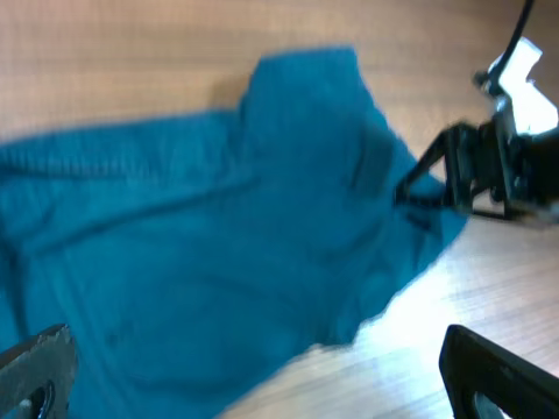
Report the point-to-point distance between point [408, 182] and point [532, 137]. [cm] A rough figure will do.
10

Depth estimate for point [223, 255], please. [cm] A rough figure will do.
32

how far is point [539, 310] from point [230, 353] in real life
[cm] A rough figure will do.
36

Find the depth of point [297, 232]. [cm] A rough figure will do.
35

depth of point [434, 128]
[cm] A rough figure will do.
47

Need the farther of point [532, 137] and point [539, 310] from the camera.
point [539, 310]

I need to know: is point [230, 353] over 50 cm from the camera? True or false?
false

How distant is point [297, 232] from point [223, 255]? [cm] A rough figure will do.
8

